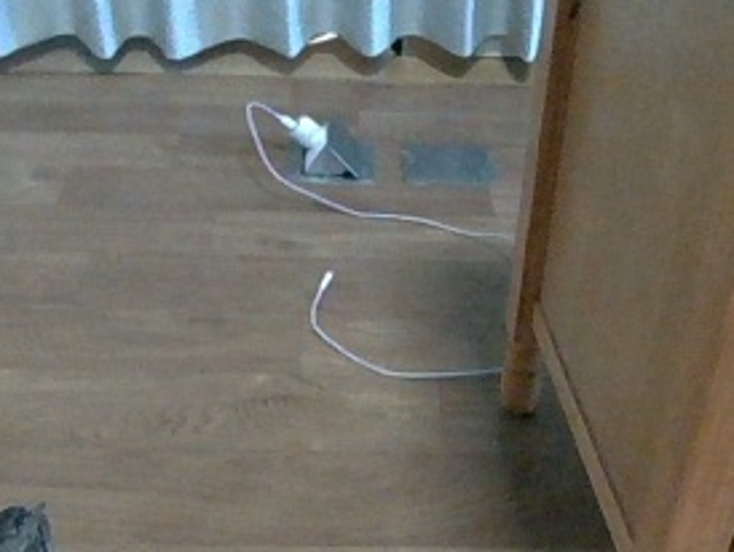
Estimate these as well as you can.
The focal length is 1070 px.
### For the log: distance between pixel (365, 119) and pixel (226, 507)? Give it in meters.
0.812

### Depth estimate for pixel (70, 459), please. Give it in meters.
0.912

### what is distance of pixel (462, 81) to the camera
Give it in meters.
1.694

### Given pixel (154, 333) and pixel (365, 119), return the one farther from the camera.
pixel (365, 119)

